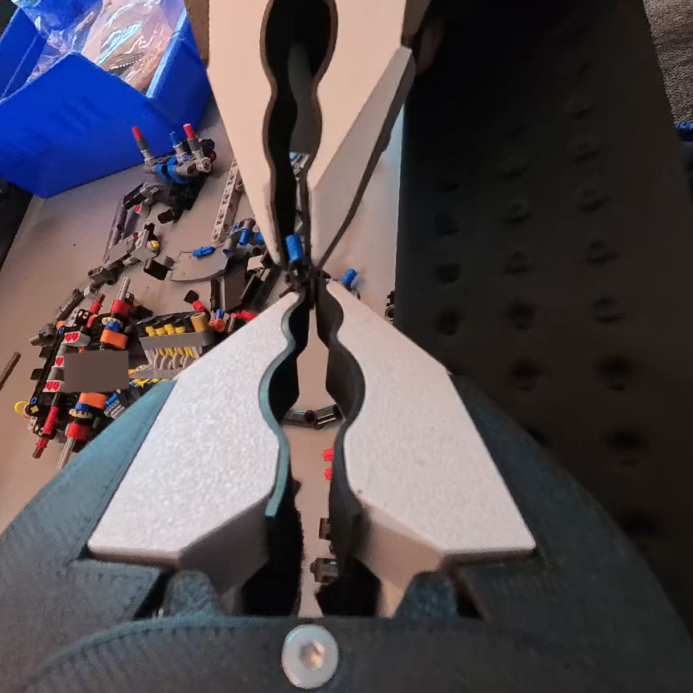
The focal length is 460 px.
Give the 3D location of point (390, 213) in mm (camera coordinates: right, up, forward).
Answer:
(22, 69, 234)

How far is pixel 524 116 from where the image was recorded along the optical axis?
0.189 m

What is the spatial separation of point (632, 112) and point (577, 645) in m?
0.181

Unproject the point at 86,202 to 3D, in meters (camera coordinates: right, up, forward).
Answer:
(-0.263, 0.148, 0.441)

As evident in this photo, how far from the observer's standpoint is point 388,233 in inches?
9.07

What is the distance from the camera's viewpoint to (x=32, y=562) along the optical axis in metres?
0.060

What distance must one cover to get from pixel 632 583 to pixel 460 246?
13.7 cm

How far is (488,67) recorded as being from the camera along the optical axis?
0.681ft

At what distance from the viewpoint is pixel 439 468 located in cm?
7.7

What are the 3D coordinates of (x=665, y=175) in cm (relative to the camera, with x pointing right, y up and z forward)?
(10.4, 5.7, 15.7)

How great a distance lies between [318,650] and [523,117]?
0.661 ft

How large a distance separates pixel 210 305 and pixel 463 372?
170 mm

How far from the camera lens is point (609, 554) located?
6.6cm

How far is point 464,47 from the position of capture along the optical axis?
0.720ft

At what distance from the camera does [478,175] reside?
18.9 cm

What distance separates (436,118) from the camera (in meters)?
0.211
